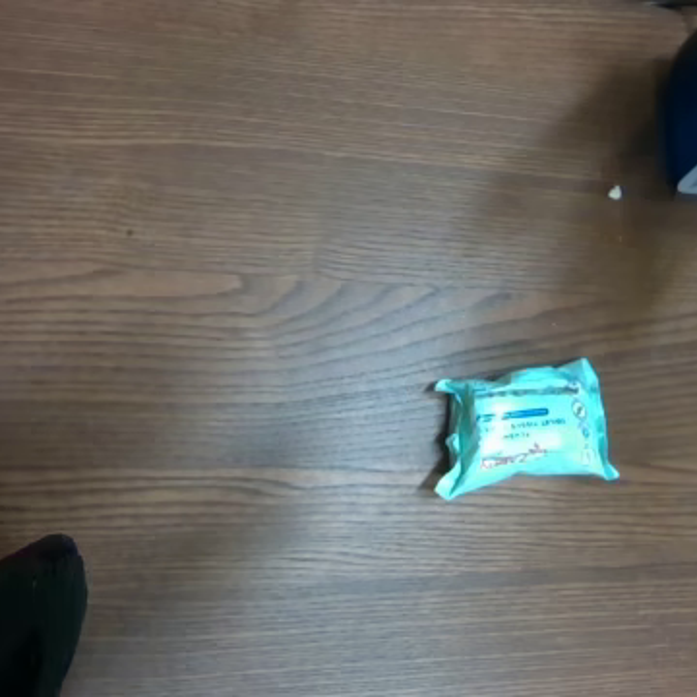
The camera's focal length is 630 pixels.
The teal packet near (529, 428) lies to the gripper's right.
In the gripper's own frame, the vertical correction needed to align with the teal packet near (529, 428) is 0.14 metres down.
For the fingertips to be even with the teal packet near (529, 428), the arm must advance 0.26 metres.
